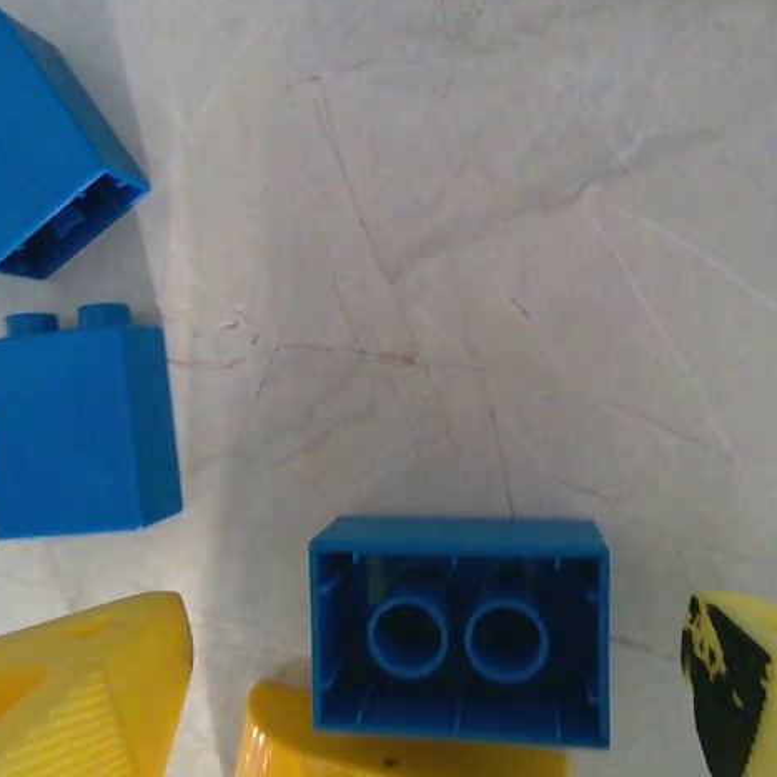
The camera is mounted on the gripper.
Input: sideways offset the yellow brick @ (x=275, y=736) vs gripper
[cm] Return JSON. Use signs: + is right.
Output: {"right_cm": -2.8}
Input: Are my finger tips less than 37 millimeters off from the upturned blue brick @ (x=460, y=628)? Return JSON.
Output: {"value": true}
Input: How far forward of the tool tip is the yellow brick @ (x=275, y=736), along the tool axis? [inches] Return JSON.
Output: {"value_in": 0.3}
